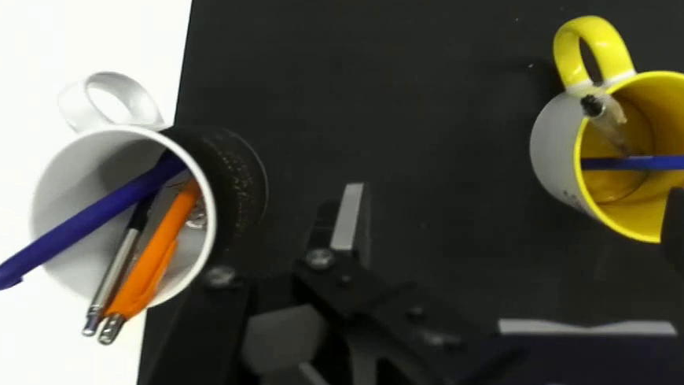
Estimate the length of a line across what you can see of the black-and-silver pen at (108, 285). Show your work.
True size ≈ 8.0 cm
Edge pixels: (86, 335), (150, 195)
Size in the image = √((150 - 86)² + (335 - 195)²) = 154 px
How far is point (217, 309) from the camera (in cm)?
10.0
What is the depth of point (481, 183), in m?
0.353
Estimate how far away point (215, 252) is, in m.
0.268
